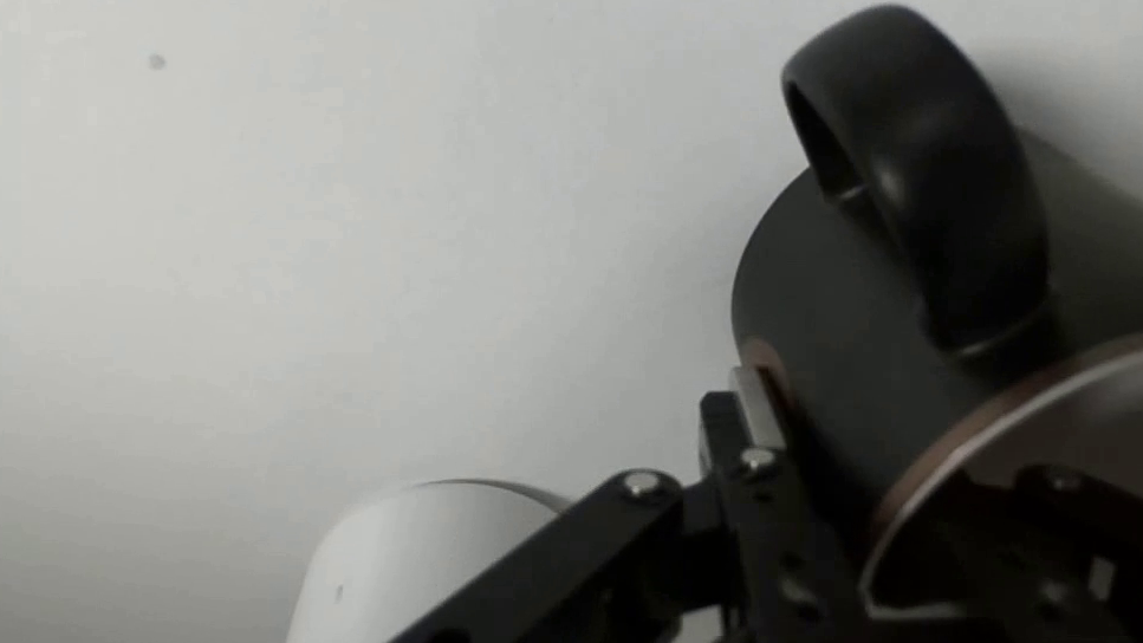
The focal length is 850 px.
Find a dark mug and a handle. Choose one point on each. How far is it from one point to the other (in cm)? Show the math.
Dark mug: at (994, 325), depth ≈ 11.4 cm
Handle: at (900, 118), depth ≈ 10.5 cm
Offset in the image plane ≈ 3.0 cm
Depth offset = 11.4 - 10.5 = 0.9 cm
Total distance = √(offset in the image plane² + depth offset²) = √(3.0² + 0.9²) = 3.1 cm
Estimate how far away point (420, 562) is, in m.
0.198
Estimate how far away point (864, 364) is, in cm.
12.8
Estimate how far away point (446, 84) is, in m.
0.167
